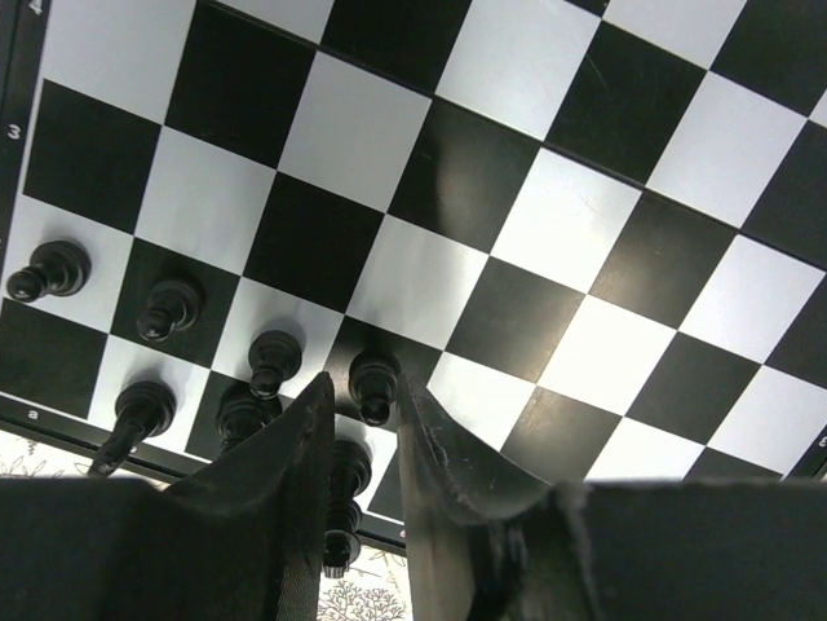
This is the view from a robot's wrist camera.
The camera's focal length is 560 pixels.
[request] Report the longest visible dimension of the black chessman at [54, 274]. [centimeters]
[reply] 2.2
[request] What's the as-the-crow-flies distance from the board at [556, 194] to the black chessman at [54, 274] (centimeters)?
[reply] 13.6
